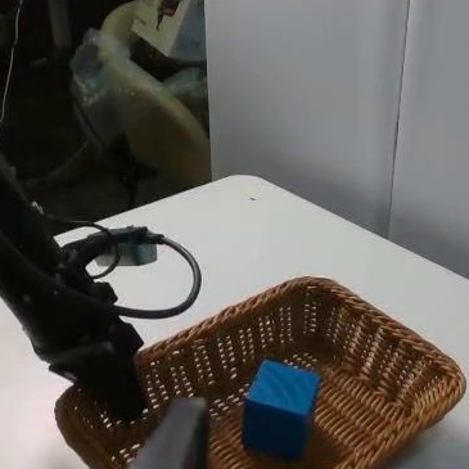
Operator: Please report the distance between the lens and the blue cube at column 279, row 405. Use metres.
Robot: I'd estimate 0.609 metres.
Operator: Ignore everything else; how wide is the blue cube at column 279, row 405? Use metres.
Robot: Roughly 0.053 metres.
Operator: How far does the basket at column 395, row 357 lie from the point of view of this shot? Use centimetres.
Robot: Roughly 68.7 centimetres.
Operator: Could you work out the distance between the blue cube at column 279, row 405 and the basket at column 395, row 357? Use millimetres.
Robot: Roughly 134 millimetres in a straight line.
